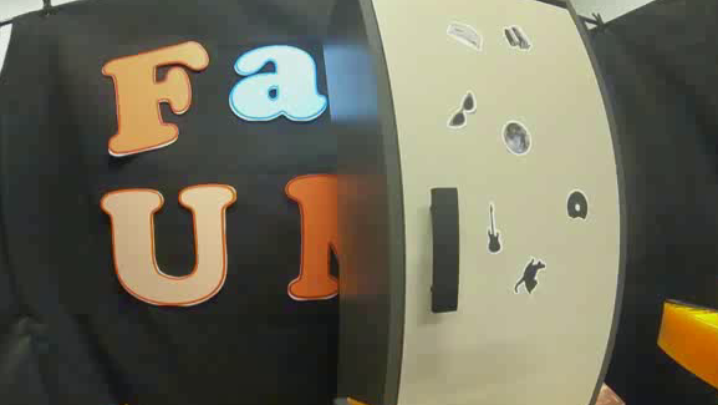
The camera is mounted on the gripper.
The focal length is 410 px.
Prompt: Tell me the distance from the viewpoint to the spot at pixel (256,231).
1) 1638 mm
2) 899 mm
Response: 2

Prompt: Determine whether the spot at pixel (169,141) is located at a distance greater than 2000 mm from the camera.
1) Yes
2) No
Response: 2

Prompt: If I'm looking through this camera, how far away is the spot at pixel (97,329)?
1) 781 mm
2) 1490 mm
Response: 1

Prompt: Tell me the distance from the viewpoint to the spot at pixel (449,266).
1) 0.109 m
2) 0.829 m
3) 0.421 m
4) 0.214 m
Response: 3

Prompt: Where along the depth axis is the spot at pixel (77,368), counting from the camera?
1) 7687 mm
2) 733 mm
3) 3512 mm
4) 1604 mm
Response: 2

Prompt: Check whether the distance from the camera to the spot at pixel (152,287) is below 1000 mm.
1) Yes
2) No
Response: 1

